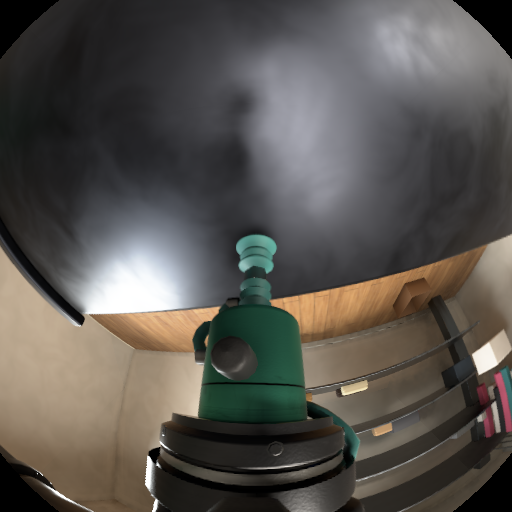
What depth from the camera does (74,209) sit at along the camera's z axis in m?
0.09

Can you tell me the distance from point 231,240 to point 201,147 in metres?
0.06

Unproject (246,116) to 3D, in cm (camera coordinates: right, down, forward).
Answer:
(-0.4, -6.2, 7.1)

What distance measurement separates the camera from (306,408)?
5.2 cm

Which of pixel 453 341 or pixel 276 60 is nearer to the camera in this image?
pixel 276 60

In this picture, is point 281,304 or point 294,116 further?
point 281,304

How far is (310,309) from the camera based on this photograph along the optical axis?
1762 millimetres

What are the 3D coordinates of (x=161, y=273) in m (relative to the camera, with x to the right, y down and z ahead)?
(-0.073, 0.014, 0.138)

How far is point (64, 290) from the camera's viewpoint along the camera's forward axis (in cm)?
16.1

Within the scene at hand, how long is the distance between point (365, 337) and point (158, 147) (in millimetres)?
2833

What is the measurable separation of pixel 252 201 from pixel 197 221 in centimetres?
3.4

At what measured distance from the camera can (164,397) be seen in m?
2.07

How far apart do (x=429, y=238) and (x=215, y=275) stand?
0.18 m

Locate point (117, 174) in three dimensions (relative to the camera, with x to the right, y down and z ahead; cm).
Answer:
(-7.8, -4.6, 8.3)

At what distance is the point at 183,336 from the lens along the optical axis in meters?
2.18

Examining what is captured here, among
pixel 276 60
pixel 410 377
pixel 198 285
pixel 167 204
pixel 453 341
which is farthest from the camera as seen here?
pixel 410 377

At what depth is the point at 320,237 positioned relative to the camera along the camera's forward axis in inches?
4.64

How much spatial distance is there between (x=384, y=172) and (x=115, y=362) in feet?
11.97

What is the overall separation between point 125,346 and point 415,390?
4.39 meters

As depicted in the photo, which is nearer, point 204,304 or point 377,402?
point 204,304

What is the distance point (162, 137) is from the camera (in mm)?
74

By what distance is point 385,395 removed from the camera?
1531 mm

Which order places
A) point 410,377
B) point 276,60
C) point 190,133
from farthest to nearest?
point 410,377 > point 190,133 > point 276,60
